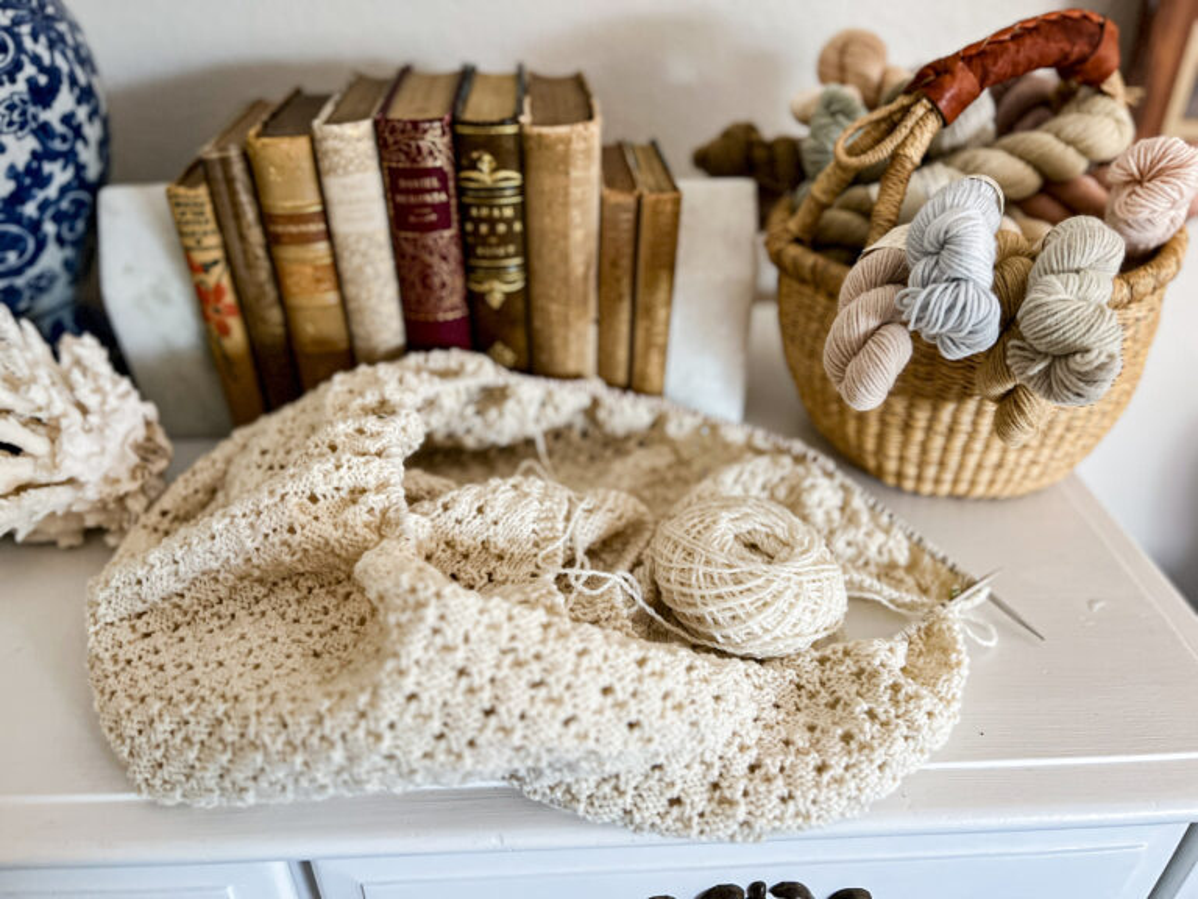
The width of the ball of cream yarn is 10.8 centimeters.
Seen from the camera, of the ball of cream yarn and the book with decorative spine seen at [250, 253] the further one is the book with decorative spine.
Based on the photo, the length of the book with decorative spine seen at [250, 253] is estimated at 18.5 centimeters.
The photo places the metal knitting needle seen at [1000, 604] at a depth of 60.8 centimeters.
Straight-line distance, the ball of cream yarn seen at [747, 576] to the metal knitting needle seen at [1000, 604]: 17.3 centimeters.
